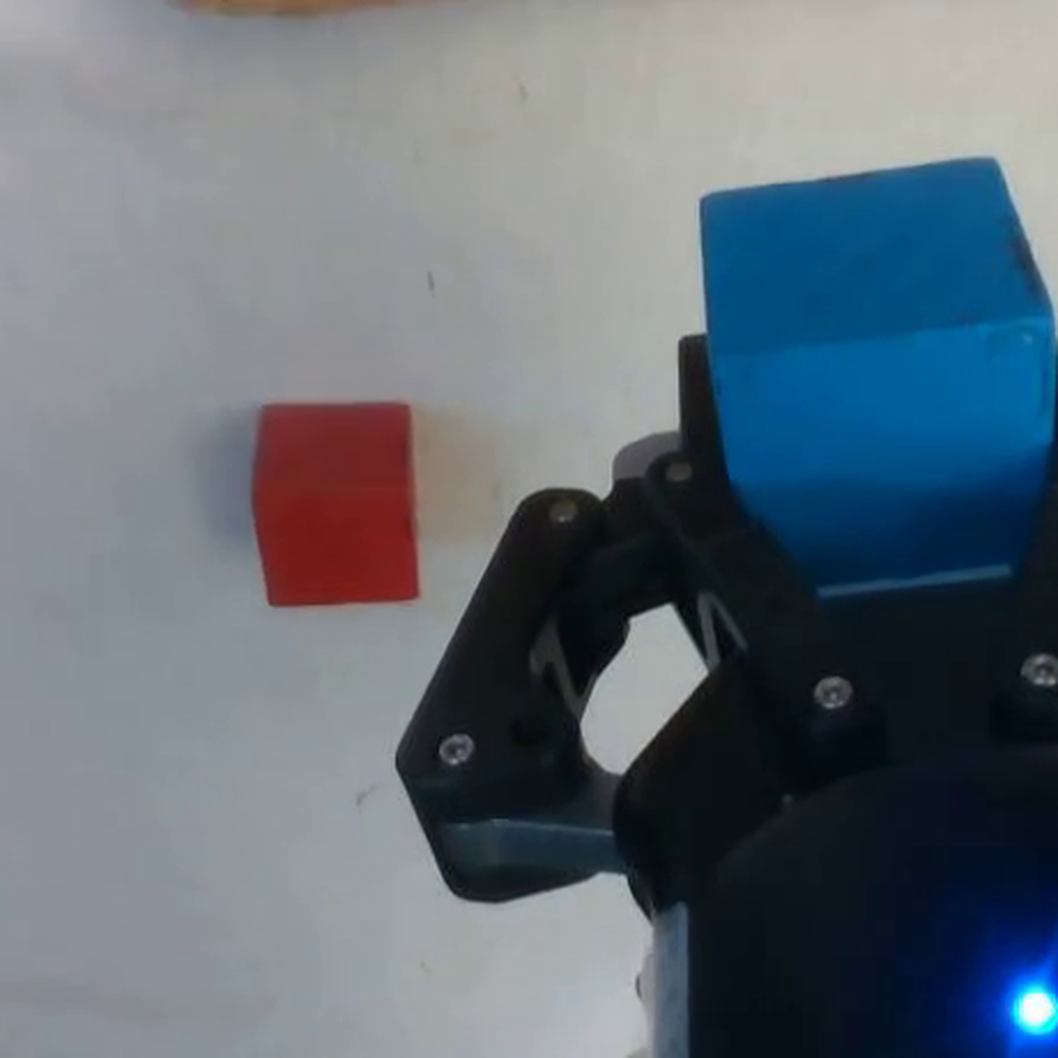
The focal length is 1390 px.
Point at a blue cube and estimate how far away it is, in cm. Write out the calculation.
Pixel: (925, 389)
Edges: (717, 398), (1057, 356)
Span in the image = √((1057 − 717)² + (398 − 356)²) = 343 px
Physical span ≈ 4.0 cm
Depth = focal length × physical span / span in the image = 1390 × 4.0 / 343 = 16.2 cm
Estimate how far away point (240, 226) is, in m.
0.434
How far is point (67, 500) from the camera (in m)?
0.488
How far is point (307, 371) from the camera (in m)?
0.469
